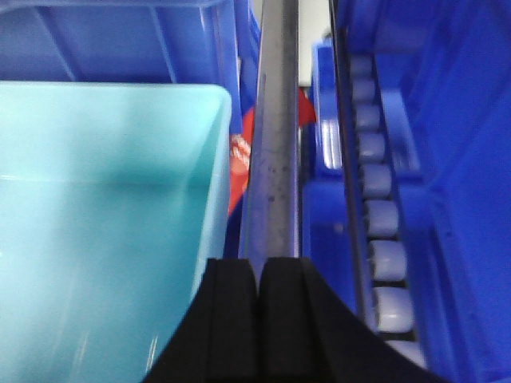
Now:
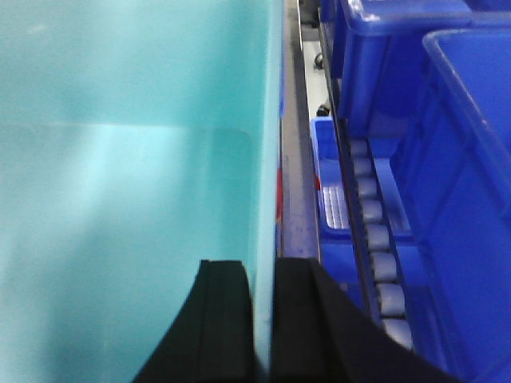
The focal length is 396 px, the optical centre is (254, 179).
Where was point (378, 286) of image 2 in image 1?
[373, 242]
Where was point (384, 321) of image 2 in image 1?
[378, 290]
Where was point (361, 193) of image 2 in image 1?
[359, 123]
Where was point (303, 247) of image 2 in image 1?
[275, 194]
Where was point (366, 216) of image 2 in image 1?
[363, 153]
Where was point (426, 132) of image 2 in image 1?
[454, 33]
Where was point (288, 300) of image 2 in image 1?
on the gripper
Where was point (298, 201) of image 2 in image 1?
[274, 133]
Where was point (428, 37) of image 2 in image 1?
out of view
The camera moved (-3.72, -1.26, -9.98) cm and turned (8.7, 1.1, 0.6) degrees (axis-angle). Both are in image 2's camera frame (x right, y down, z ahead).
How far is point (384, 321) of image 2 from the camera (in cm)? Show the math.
Match in image 1: (378, 290)
Lens distortion: small
Without the rotation = (378, 290) rotated by (-8.7, -1.1, -0.6) degrees = (378, 356)
Parallax in y = 356 - 321 = 35 px
Pixels from centre = 356 - 179 = 177 px
Depth = (focal length × move down - pixels from centre × move ahead) / parallax = (396 × (-1.26) - 177 × (-9.98)) / 35 = (-498.96 - (-1766.46)) / 35 = 1267.5 / 35 = 36.2 cm
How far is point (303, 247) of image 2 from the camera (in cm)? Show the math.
Match in image 1: (275, 194)
Lens distortion: small
Without the rotation = (275, 194) rotated by (-8.7, -1.1, -0.6) degrees = (268, 255)
Parallax in x = 268 - 303 = -35 px
Pixels from centre = 268 - 254 = 14 px
Depth = (focal length × move right - pixels from centre × move ahead) / parallax = (396 × (-3.72) - 14 × (-9.98)) / (-35) = (-1473.12 - (-139.72)) / (-35) = -1333.4 / (-35) = 38.1 cm
